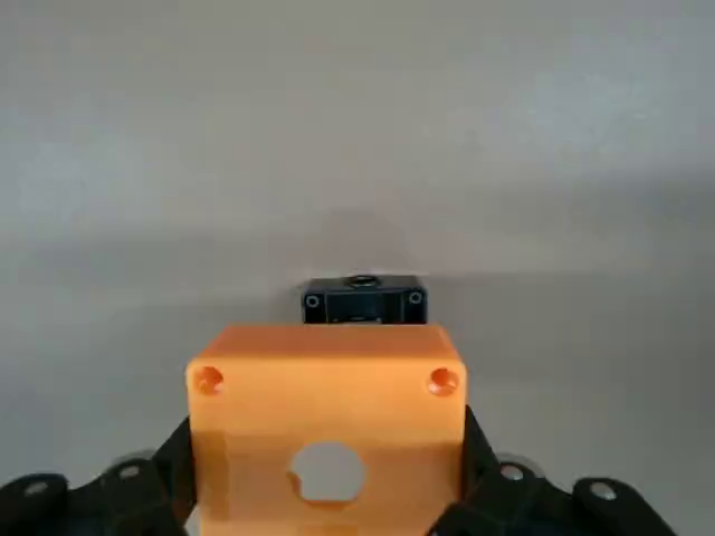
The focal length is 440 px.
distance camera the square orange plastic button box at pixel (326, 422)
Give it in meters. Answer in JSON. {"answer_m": 0.118}
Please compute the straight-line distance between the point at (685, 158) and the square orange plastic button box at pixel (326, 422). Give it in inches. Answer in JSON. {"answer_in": 10.5}
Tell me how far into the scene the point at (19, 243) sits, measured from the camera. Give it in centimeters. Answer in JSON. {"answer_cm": 26.7}
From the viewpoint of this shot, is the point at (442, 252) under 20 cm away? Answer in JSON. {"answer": false}
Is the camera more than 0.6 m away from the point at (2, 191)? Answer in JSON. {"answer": false}
